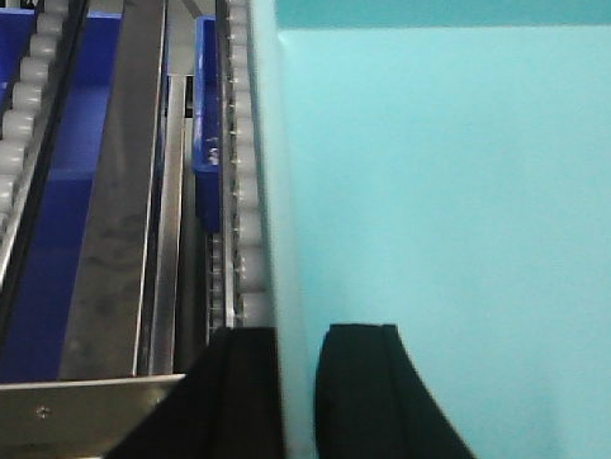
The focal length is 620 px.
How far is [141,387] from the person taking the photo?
0.32 metres

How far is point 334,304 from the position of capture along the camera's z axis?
0.22m

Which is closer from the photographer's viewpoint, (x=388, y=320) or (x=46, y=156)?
(x=388, y=320)

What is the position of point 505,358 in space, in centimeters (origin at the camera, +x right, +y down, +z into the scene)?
(6.4, 4.1, 20.7)

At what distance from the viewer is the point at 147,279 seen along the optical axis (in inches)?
14.30

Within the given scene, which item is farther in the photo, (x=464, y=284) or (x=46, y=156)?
(x=46, y=156)

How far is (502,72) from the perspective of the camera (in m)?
0.23

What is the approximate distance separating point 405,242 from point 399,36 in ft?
0.27

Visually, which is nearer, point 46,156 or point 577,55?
point 577,55

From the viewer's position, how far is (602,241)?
0.21 m

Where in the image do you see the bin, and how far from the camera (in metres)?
(475, 190), 0.218 metres

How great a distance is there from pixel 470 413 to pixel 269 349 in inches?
4.91

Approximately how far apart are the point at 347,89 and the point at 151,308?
0.19 metres

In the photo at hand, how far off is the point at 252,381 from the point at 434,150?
0.15m

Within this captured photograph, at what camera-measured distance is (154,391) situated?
32.0 cm

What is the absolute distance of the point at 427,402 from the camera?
0.303 feet

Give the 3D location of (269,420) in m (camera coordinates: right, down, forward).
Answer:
(-0.005, 0.026, 0.087)

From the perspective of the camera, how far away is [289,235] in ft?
0.38
